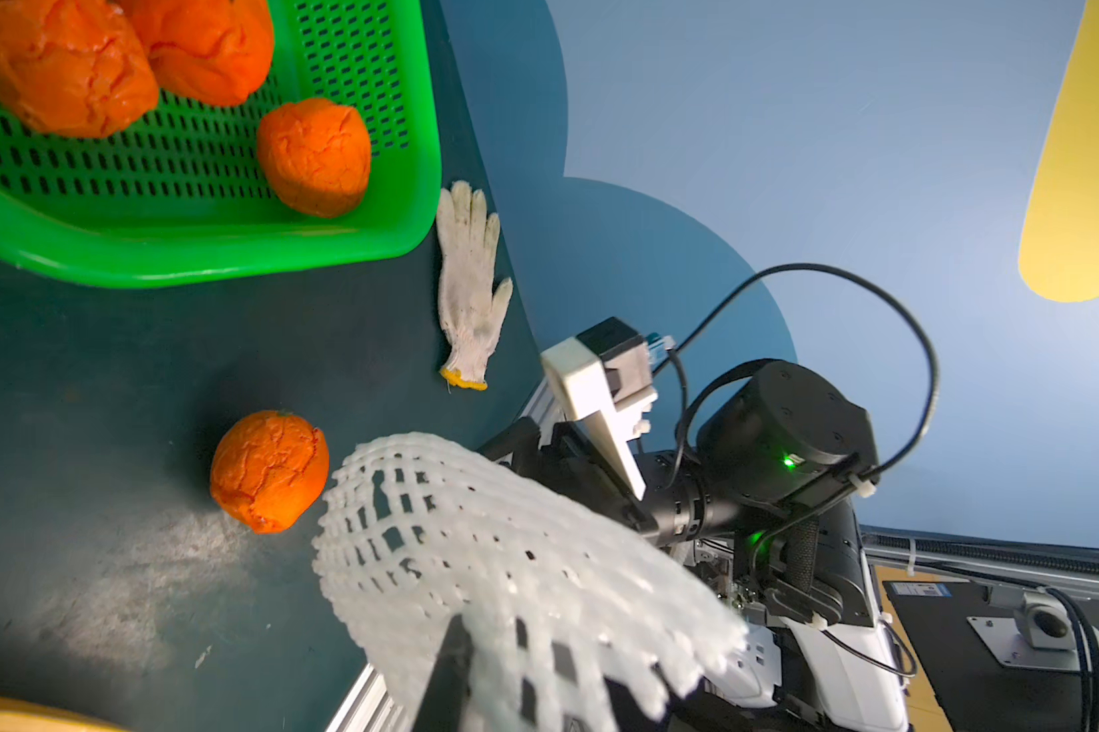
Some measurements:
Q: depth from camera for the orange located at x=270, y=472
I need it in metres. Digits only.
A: 0.260
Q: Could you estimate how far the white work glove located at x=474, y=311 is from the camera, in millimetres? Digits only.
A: 499
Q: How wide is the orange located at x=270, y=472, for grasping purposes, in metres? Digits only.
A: 0.064
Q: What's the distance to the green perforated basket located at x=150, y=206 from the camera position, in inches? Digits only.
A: 9.7
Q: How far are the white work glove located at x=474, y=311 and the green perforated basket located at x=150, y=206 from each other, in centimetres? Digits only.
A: 30.7
